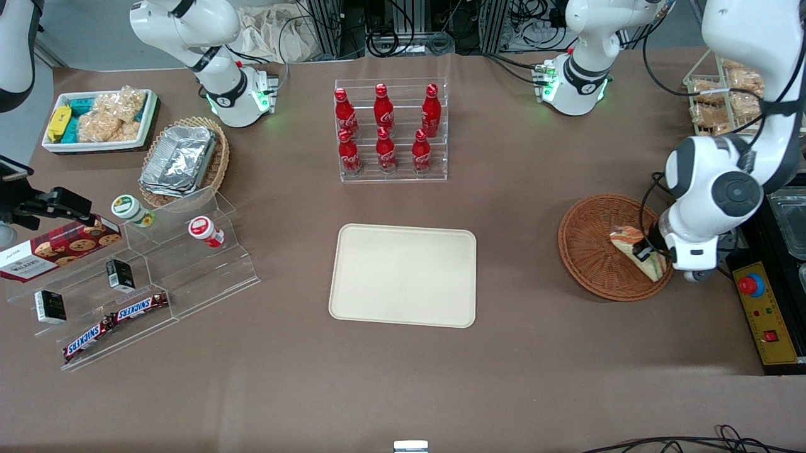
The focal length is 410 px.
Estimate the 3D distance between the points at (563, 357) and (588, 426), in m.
0.155
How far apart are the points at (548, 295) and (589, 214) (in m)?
0.254
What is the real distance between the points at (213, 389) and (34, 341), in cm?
50.9
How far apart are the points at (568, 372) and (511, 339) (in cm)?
15.0
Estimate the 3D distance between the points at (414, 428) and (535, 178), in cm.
73.9
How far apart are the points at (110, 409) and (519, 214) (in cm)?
114.5
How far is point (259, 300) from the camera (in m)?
1.080
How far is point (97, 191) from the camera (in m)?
1.219
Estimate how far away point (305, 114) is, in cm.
129.7
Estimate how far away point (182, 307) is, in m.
1.071
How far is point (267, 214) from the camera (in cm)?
117.6
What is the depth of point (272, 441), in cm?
95.1
